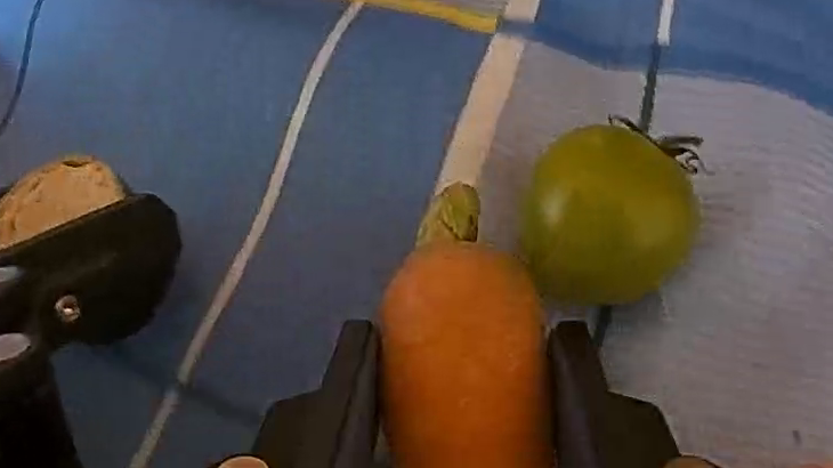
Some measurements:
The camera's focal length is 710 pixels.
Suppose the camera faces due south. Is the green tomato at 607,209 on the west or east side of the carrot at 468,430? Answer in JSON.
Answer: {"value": "west"}
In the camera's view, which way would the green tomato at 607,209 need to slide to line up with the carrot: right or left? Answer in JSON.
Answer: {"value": "left"}
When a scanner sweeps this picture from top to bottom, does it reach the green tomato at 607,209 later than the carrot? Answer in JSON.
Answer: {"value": "no"}
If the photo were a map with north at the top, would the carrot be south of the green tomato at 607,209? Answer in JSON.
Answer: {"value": "yes"}
